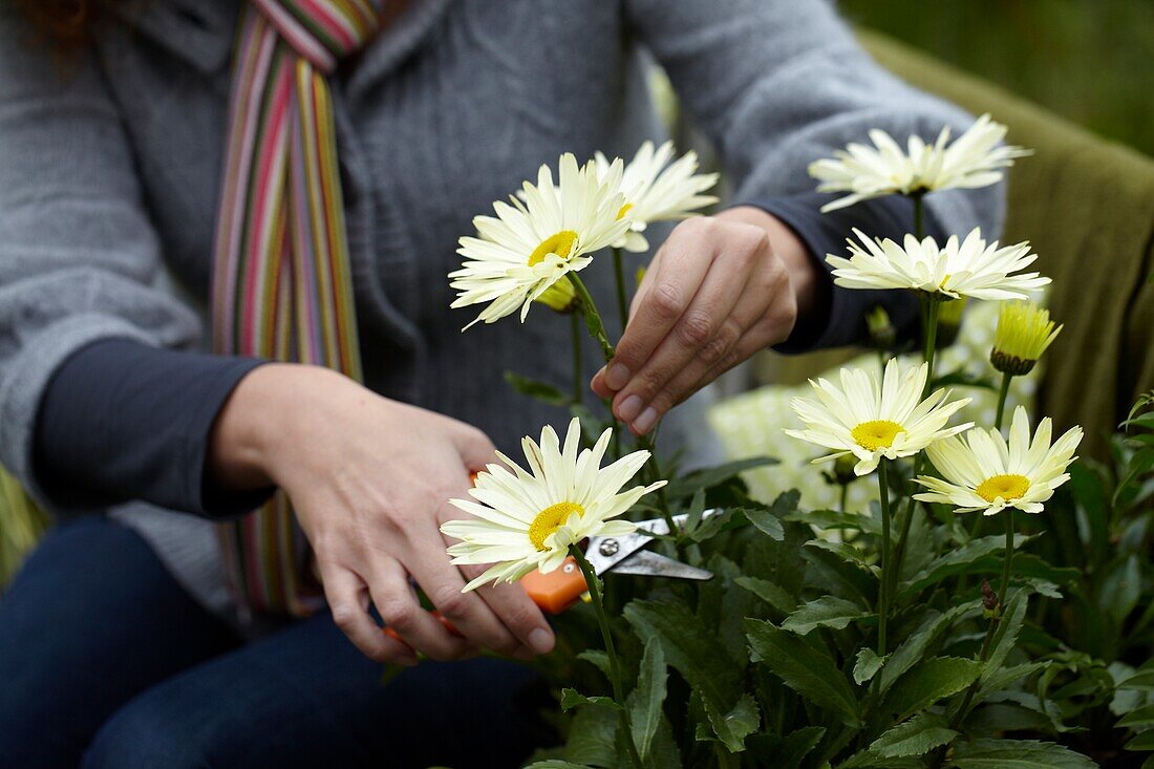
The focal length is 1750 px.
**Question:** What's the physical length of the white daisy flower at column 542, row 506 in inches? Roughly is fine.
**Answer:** 4

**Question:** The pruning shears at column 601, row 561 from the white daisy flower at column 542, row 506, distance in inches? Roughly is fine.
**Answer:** 5

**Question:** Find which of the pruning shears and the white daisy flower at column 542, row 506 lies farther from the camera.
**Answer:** pruning shears

